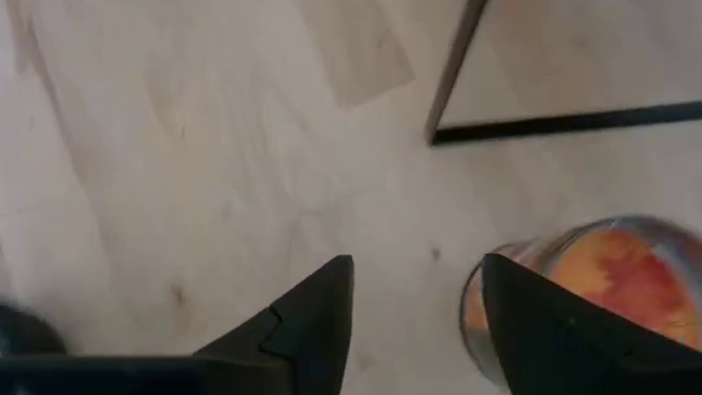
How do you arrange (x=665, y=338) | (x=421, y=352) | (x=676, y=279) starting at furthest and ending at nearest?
(x=421, y=352)
(x=676, y=279)
(x=665, y=338)

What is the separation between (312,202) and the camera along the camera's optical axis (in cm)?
22.5

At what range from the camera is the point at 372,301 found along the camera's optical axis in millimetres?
215

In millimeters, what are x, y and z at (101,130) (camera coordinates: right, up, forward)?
(-135, 37, 234)

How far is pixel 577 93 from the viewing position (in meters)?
0.23

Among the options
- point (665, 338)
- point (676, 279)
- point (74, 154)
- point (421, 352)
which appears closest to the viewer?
point (665, 338)

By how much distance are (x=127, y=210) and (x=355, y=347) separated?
139mm

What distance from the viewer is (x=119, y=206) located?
22.6 cm

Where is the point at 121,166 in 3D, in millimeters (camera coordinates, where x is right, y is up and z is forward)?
(-122, 17, 230)

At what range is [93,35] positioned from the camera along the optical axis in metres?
0.24

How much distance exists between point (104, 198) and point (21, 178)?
46 mm

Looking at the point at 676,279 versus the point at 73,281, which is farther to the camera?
the point at 73,281

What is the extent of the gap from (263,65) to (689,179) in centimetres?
24.7

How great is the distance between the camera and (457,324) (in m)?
0.21

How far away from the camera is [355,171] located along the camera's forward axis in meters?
0.23

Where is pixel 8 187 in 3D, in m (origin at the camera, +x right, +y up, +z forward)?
(-0.180, 0.005, 0.229)

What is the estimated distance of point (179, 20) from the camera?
245 mm

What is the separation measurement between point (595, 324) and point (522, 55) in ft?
0.69

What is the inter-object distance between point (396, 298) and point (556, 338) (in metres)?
0.15

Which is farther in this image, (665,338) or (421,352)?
(421,352)

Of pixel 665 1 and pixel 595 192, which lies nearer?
pixel 595 192

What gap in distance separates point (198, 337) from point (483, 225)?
0.16 metres

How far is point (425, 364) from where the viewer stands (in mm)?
209
